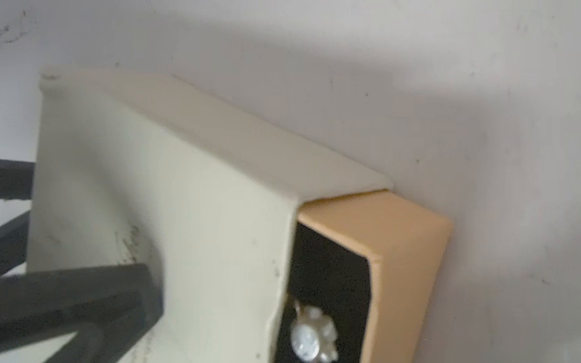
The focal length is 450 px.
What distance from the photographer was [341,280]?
9.1 centimetres

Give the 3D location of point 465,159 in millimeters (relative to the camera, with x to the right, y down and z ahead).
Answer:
(39, -5, 94)

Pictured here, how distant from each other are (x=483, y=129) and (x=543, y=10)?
0.03 meters

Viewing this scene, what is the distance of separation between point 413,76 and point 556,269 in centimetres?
4.9

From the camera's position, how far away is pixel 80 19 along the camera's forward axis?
0.17m

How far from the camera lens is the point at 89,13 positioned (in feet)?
0.56

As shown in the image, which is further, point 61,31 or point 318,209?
point 61,31

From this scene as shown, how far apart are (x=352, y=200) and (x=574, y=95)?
49 millimetres

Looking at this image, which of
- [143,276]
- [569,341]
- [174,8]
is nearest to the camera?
[569,341]

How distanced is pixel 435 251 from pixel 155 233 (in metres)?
0.06

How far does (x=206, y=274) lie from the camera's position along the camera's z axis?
3.91 inches

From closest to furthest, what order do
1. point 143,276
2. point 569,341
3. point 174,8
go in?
point 569,341
point 143,276
point 174,8

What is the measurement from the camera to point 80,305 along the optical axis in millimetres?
105

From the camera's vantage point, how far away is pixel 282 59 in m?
0.12

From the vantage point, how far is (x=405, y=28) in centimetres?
10.0

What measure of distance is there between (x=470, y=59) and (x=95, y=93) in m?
0.09

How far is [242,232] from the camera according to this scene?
0.09 m

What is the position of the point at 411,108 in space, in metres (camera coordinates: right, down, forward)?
(0.029, -0.016, 0.101)

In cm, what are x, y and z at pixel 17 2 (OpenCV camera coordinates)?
(-10.7, -6.8, 19.8)

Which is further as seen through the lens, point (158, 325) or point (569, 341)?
point (158, 325)

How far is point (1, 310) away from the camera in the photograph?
0.10m

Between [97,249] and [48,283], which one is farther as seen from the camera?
[97,249]

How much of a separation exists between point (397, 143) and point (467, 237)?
0.03 meters
